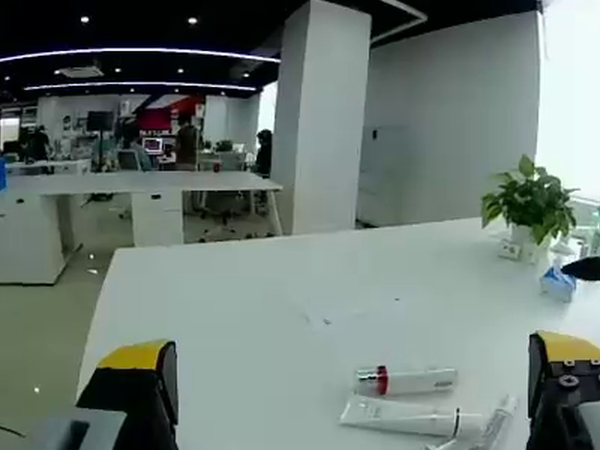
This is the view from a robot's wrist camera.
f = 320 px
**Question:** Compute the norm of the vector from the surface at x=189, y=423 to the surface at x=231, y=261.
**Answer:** 0.607 m

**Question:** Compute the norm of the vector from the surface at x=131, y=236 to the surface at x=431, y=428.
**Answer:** 3.575 m

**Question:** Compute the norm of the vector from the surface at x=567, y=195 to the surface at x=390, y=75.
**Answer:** 3.013 m

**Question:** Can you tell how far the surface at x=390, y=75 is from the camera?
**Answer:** 3.332 m

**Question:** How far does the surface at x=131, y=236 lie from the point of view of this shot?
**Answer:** 3.237 m

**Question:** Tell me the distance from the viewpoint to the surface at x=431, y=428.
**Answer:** 0.334 m

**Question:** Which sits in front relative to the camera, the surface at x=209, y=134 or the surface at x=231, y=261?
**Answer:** the surface at x=231, y=261

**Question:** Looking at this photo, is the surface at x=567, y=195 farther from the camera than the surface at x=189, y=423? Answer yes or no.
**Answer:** yes

